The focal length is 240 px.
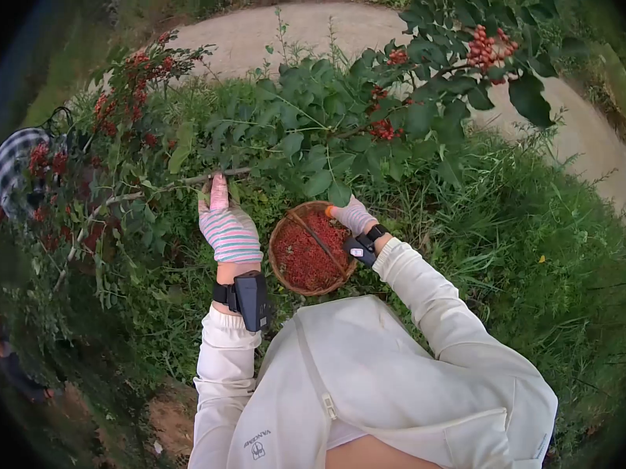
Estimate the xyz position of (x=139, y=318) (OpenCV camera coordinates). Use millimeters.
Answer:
(-1038, 503, 1091)

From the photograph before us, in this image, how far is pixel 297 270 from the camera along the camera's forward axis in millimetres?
1160

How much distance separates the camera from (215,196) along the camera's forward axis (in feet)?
0.949

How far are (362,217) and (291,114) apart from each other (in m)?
0.312

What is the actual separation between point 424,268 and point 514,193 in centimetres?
108.6

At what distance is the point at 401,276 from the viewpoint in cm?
40.2

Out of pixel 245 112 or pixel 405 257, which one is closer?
pixel 245 112

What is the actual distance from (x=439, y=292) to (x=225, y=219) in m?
0.340

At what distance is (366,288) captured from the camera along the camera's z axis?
3.980 ft

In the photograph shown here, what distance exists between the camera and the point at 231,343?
0.279m

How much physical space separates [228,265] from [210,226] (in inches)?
2.16

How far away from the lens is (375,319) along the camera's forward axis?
389mm

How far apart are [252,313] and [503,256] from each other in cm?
118.0

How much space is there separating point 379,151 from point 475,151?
44.01 inches

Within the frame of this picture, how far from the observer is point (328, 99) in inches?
9.18

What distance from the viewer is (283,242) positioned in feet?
3.912

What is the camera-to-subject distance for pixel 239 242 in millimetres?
293

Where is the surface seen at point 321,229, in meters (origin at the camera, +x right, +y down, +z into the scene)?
(0.041, -0.026, 1.175)

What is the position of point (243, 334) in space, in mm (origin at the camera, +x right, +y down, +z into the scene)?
(-94, 133, 290)
